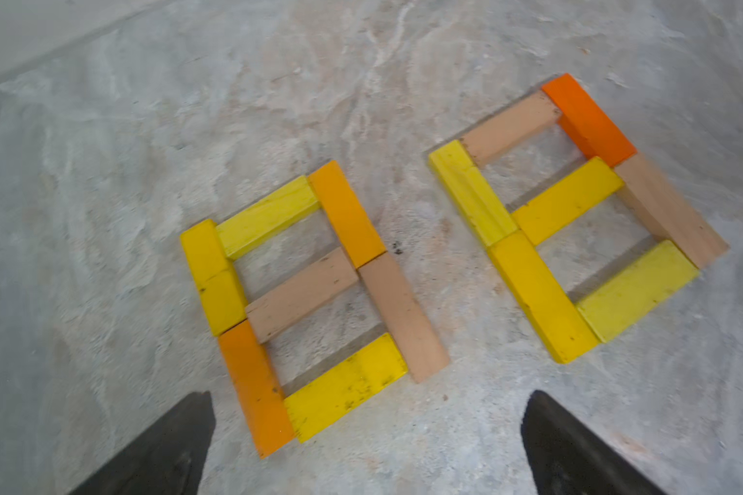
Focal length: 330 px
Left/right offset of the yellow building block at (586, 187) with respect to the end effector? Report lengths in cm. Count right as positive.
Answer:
17.7
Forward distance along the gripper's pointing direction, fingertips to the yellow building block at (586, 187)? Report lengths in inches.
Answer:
7.1
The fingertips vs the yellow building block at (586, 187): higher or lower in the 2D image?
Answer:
lower
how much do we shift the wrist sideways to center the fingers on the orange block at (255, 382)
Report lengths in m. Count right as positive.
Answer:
-0.082
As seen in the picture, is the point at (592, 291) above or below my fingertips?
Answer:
above
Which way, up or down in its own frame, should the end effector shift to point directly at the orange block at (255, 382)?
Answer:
down
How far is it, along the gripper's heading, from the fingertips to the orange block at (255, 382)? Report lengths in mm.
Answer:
101
